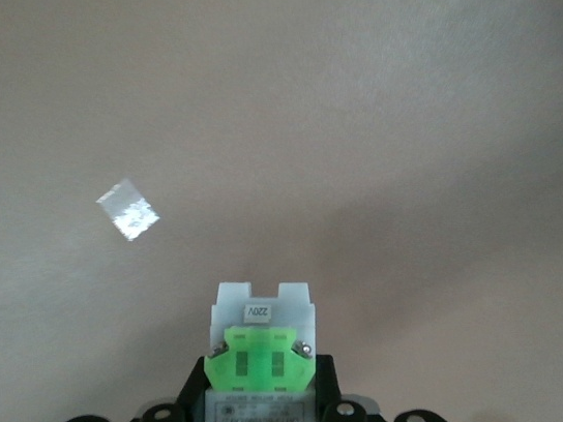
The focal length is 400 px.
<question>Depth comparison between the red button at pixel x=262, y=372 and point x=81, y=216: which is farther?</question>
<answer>point x=81, y=216</answer>
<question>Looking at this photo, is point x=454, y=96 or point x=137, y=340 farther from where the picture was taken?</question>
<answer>point x=137, y=340</answer>
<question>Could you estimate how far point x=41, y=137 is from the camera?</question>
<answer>22.9 cm</answer>
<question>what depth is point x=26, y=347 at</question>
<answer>25.1 cm</answer>
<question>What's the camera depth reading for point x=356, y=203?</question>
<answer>22.3 cm</answer>
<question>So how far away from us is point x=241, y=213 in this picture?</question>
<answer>22.8 cm</answer>
